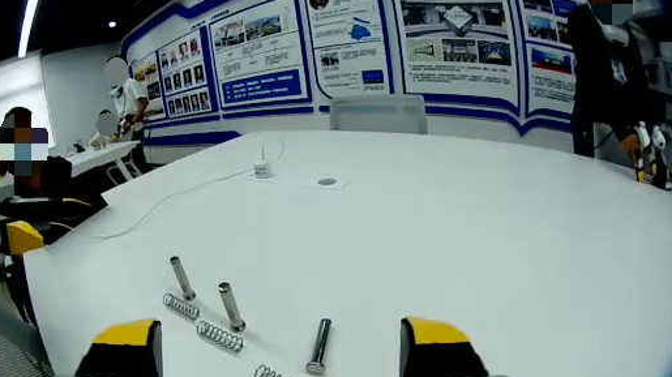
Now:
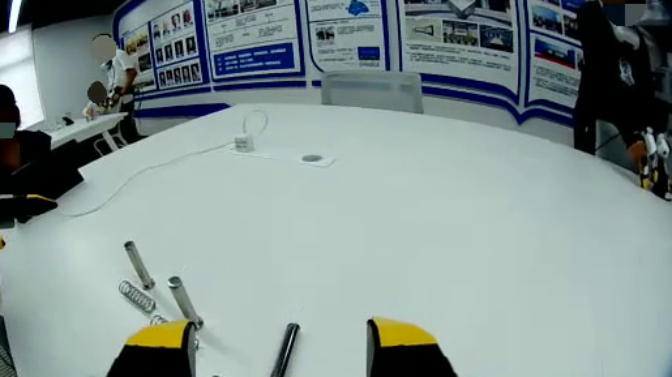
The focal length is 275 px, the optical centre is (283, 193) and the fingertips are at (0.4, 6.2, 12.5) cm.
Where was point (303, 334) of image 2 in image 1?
[335, 328]
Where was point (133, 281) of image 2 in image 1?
[176, 293]
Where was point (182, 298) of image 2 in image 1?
[229, 302]
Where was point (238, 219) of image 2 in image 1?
[267, 237]
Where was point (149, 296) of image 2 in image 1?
[193, 305]
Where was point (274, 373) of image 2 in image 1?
[313, 360]
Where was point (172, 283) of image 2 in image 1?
[222, 288]
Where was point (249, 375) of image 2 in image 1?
[290, 363]
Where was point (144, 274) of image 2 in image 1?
[186, 286]
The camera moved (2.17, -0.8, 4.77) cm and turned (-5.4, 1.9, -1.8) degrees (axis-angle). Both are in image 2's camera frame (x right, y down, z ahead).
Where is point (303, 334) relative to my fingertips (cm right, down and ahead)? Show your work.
Same point in image 1: (335, 328)
Lens distortion: large, but it mostly cancels out here
Without the rotation = (335, 328) rotated by (5.4, -1.9, 1.8) degrees = (320, 298)
Shift in y = 298 - 334 = -36 px
Pixels from centre = 298 - 193 = 105 px
Depth = (focal length · move down - pixels from centre · move ahead) / shift = (275 · (-0.8) - 105 · 4.77) / (-36) = (-220 - 500.85) / (-36) = -720.85 / (-36) = 20.0 cm
Right of the camera ≈ 1.6 cm
Down from the camera ≈ 11.4 cm
Offset = (right, down, depth) - fingertips = (1.6, 11.4, 20.0) - (0.4, 6.2, 12.5) = (1.2, 5.2, 7.5) cm
Is that point where the fingertips would close? no
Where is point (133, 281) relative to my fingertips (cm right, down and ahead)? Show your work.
Same point in image 1: (176, 293)
Lens distortion: too large to triangulate
Estimated depth ≈ 27.3 cm
Right of the camera ≈ -17.3 cm
Down from the camera ≈ 10.2 cm
Offset = (right, down, depth) - fingertips = (-17.3, 10.2, 27.3) - (0.4, 6.2, 12.5) = (-17.7, 4.0, 14.8) cm
Is that point where the fingertips would close? no
